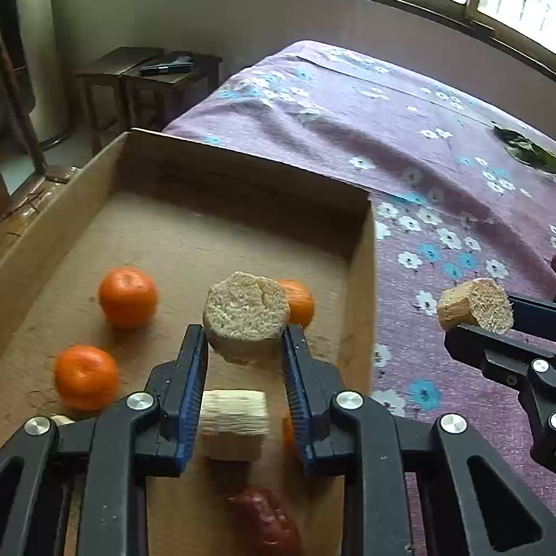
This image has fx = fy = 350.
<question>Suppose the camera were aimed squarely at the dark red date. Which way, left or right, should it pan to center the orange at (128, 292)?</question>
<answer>left</answer>
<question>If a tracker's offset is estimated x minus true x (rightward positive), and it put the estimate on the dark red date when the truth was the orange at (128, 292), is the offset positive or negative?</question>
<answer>positive</answer>
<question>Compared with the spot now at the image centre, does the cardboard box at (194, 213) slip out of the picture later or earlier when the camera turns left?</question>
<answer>later</answer>
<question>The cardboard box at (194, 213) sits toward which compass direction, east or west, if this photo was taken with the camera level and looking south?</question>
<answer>east</answer>
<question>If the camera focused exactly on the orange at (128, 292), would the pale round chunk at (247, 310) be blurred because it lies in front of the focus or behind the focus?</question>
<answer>in front of the focus</answer>
